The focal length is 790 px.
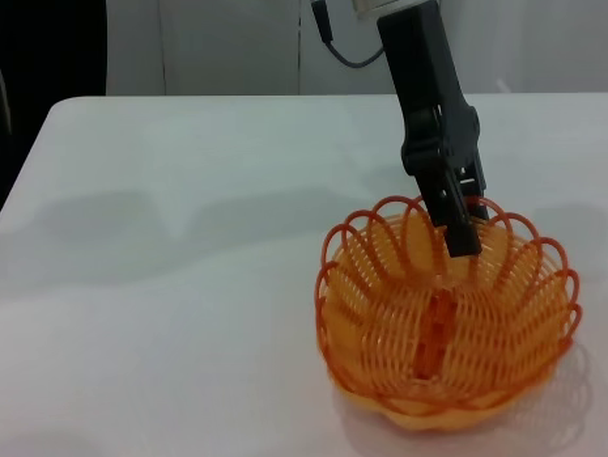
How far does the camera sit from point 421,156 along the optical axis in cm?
41.7

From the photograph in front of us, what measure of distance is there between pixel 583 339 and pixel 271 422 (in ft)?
0.648

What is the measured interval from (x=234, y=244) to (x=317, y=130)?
0.200m

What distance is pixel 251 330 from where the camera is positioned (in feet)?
1.529

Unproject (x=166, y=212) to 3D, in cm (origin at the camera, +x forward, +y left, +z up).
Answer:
(57.2, 10.0, 1.1)

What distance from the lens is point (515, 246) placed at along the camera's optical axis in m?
0.472

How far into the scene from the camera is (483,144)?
0.695 metres

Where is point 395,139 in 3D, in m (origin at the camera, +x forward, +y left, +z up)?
(0.697, -0.081, 0.079)

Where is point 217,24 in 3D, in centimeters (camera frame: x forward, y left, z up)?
(178.1, 19.6, 46.3)

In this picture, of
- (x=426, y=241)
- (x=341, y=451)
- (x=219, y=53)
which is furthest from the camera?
(x=219, y=53)

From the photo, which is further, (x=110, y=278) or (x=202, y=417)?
(x=110, y=278)

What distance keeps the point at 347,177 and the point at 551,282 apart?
0.227 metres

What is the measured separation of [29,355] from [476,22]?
138.9 cm

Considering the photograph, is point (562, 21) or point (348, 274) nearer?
point (348, 274)

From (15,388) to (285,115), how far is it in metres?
0.389

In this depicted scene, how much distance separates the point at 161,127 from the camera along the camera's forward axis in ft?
2.279

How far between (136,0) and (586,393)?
1.517 meters

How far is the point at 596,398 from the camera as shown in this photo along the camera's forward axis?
434 mm

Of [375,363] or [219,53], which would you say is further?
[219,53]

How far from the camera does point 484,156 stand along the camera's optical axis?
0.678 m

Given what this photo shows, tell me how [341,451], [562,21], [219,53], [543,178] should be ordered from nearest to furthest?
[341,451] → [543,178] → [562,21] → [219,53]

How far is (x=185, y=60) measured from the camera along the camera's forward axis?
1818 mm

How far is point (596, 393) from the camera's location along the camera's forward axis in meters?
0.438
